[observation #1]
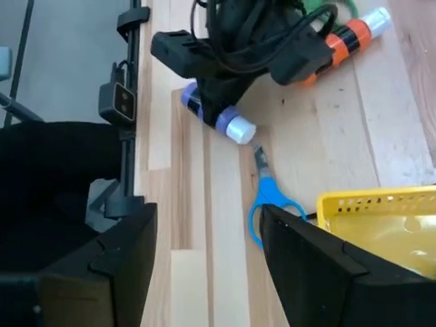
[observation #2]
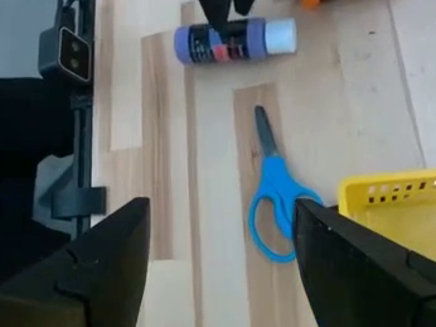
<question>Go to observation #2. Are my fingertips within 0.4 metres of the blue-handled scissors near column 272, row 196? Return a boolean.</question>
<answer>True</answer>
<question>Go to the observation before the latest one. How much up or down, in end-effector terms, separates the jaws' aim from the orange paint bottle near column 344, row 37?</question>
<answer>Up: 0.073 metres</answer>
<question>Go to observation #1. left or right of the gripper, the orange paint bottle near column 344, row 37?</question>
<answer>Right</answer>
